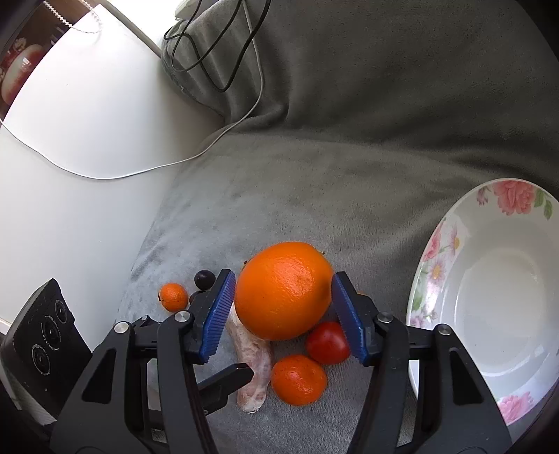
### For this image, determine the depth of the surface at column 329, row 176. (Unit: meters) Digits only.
0.20

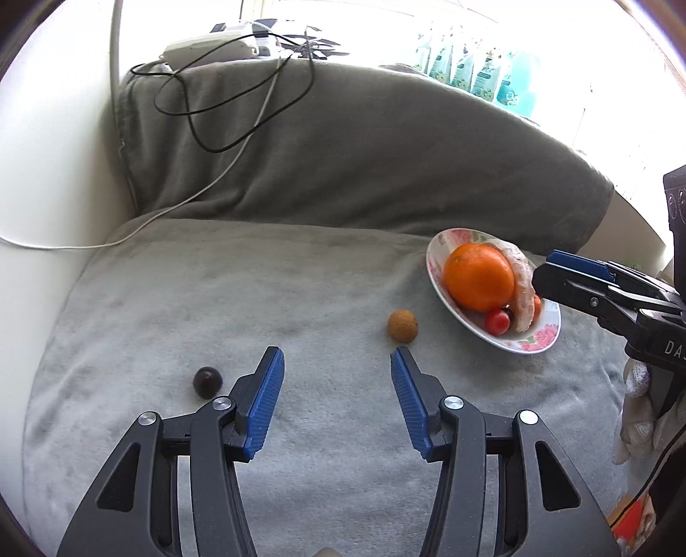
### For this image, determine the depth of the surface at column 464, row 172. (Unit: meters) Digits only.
0.29

